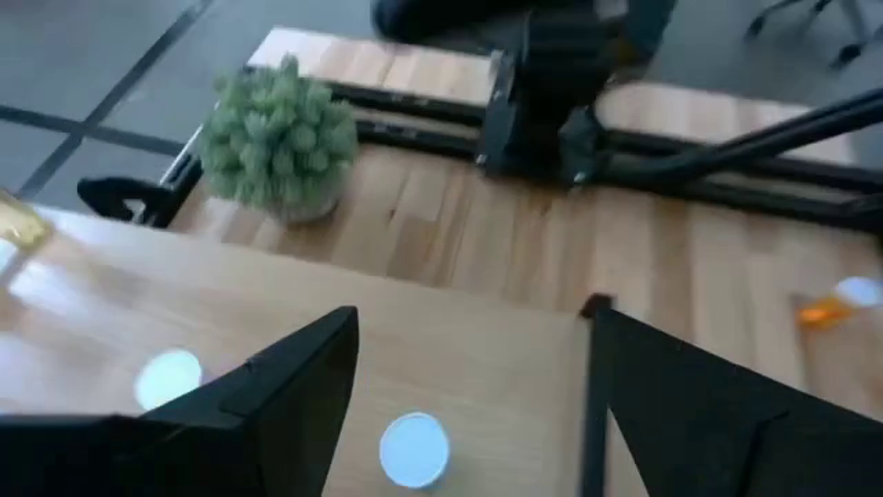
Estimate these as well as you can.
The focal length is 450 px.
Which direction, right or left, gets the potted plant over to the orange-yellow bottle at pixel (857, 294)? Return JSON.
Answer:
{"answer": "right"}
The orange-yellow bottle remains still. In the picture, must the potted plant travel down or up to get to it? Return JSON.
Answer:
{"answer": "down"}
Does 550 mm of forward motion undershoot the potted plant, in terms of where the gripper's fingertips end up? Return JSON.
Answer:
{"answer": false}
